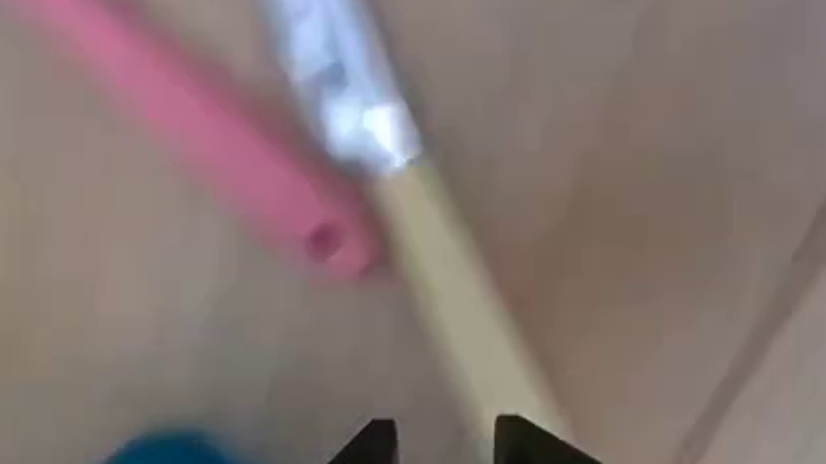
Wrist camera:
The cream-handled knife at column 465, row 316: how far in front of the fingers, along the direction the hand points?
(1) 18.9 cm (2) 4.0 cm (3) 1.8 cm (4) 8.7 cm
(2)
